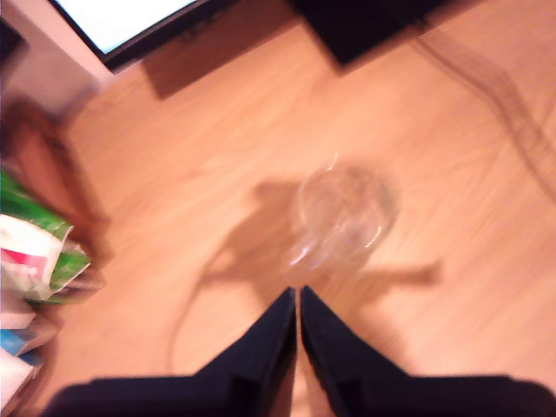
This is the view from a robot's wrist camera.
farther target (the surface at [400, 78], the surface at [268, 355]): surface at [400, 78]
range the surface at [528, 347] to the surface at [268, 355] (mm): 292
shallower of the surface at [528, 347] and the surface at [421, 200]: surface at [528, 347]
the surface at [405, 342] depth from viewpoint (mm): 319
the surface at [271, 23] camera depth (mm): 442
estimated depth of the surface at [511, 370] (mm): 298
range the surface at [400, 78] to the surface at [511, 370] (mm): 275
